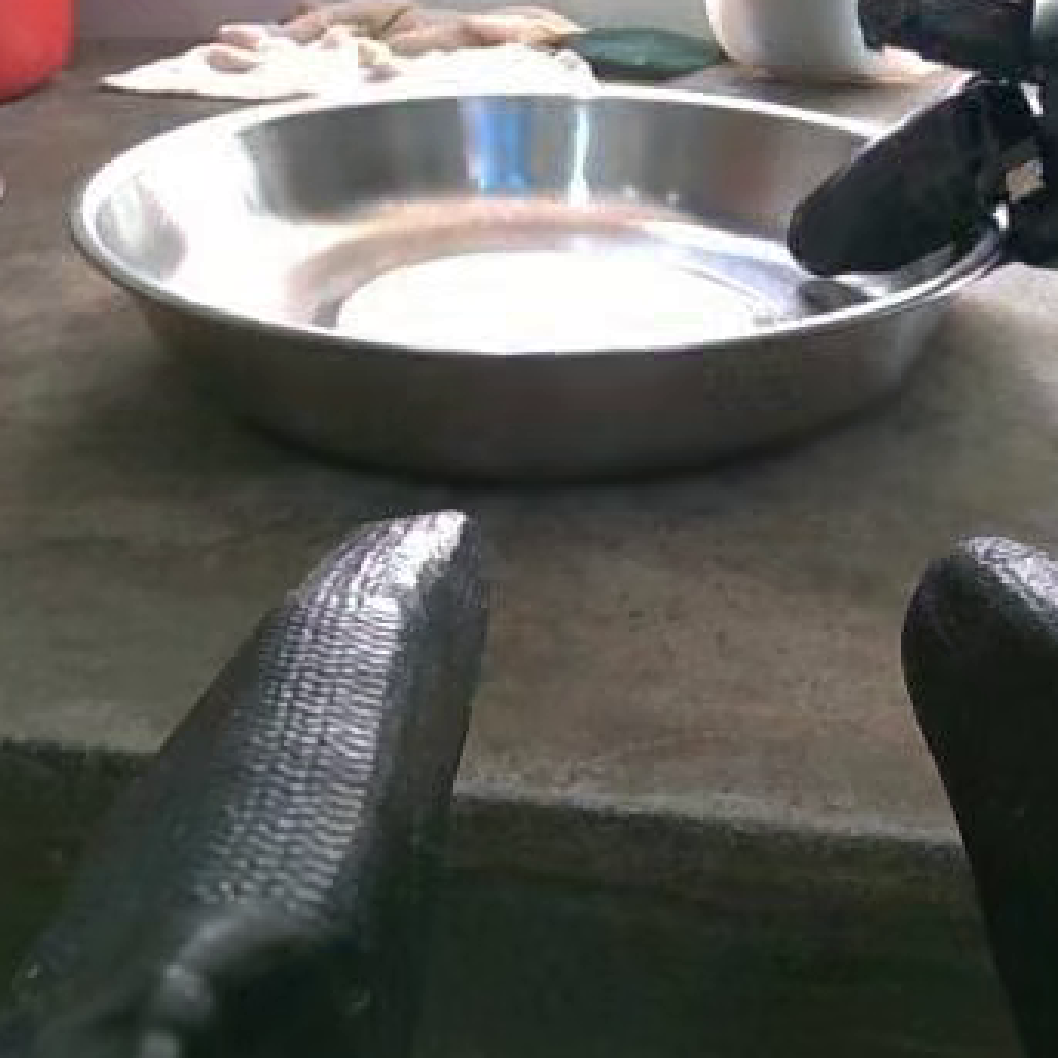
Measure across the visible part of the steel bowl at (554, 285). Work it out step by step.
True size: about 14.6 cm
Edges: (136, 299), (981, 271)
Size in pixels = sqrt((981 - 136)^2 + (299 - 271)^2) = 845 px
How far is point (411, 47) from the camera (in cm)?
63.4
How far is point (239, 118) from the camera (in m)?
0.294
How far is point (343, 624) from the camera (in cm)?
7.6
